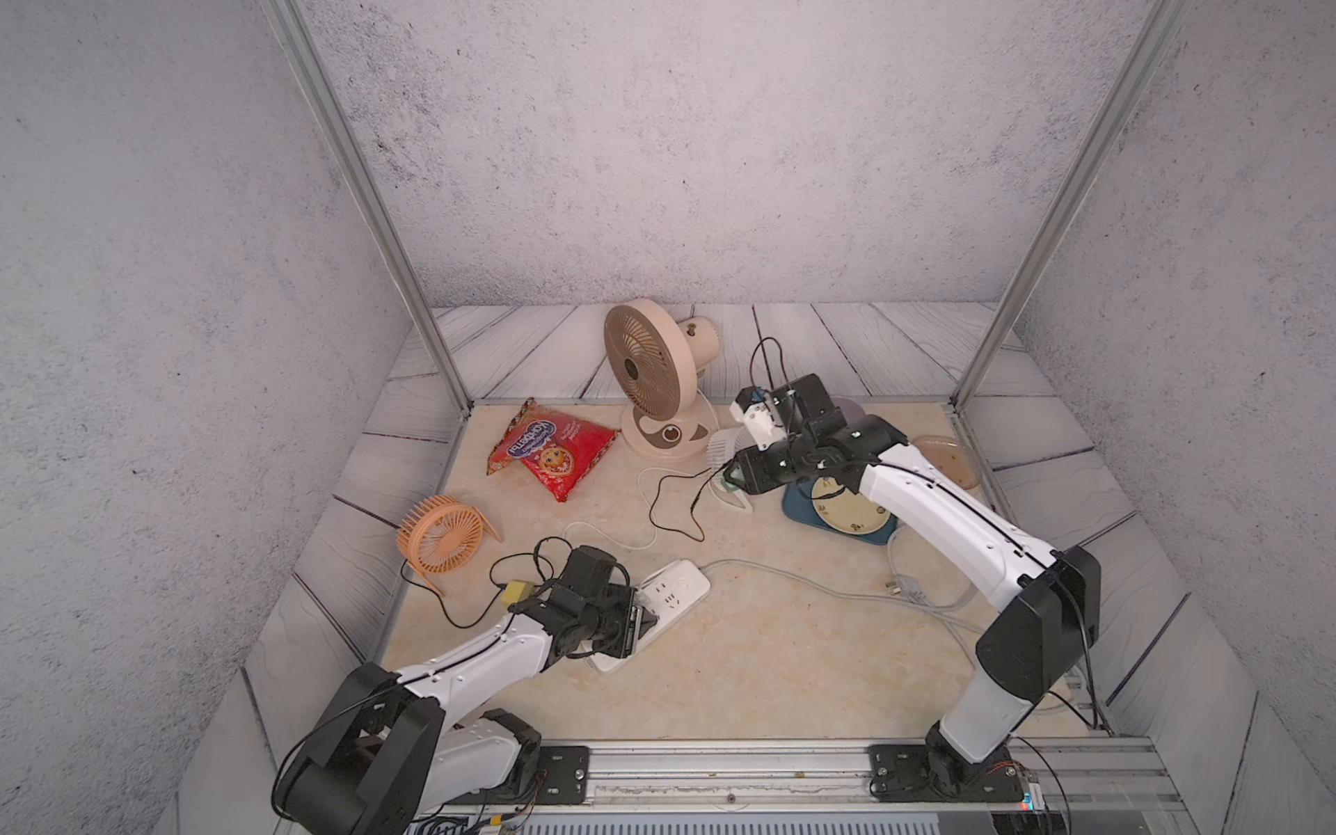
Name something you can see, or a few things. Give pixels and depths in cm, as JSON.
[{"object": "red candy bag", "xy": [560, 449], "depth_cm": 106.3}, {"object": "small orange fan", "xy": [439, 535], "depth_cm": 89.5}, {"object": "beige desk fan", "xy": [657, 359], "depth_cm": 92.6}]
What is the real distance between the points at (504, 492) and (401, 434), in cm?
22.4
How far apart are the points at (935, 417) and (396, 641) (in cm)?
118.4
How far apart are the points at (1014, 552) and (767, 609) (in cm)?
50.2
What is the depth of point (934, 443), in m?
1.139
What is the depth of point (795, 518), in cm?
101.2
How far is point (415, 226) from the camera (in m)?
0.949
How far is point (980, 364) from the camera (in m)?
1.163
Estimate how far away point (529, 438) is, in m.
1.065
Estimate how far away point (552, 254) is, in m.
0.996
